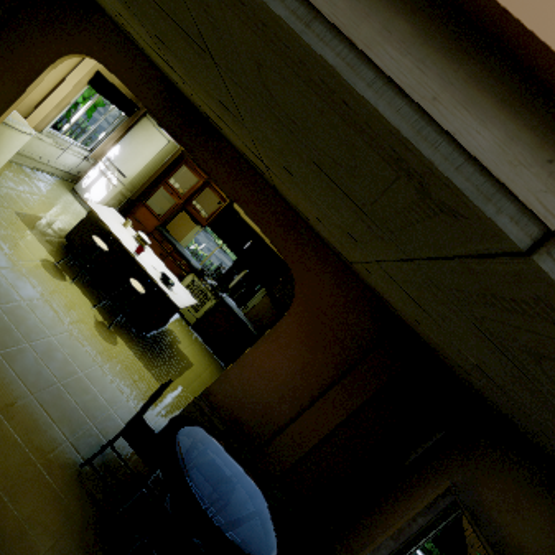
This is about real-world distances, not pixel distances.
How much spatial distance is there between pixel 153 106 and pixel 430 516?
4.83 metres

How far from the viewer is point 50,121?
8452 millimetres

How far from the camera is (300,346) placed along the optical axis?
5.71 metres

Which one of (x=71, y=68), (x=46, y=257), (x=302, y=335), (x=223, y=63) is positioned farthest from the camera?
(x=71, y=68)

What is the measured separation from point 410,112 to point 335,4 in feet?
0.73

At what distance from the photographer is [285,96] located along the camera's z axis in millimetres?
1360

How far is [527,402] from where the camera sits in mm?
2363

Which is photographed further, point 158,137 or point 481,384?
point 158,137

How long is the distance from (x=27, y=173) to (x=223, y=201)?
3670 mm

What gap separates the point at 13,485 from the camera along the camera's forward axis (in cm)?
360

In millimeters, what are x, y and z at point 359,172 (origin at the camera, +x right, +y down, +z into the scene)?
(206, -277, 1375)

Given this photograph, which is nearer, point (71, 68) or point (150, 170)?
point (71, 68)

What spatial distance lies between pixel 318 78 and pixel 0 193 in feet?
24.2

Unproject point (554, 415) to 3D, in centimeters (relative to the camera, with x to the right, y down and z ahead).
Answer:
(96, 48, 204)

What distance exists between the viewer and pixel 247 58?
4.47ft

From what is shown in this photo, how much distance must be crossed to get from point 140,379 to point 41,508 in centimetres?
292

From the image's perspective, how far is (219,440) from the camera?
5046mm

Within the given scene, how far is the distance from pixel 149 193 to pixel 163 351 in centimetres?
364

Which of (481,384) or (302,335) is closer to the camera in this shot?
(481,384)

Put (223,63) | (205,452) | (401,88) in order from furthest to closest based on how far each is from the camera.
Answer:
1. (205,452)
2. (223,63)
3. (401,88)

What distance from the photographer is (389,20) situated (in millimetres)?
861

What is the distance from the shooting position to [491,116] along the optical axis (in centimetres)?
86

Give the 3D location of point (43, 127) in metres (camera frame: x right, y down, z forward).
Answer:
(-4.02, -2.58, 8.46)
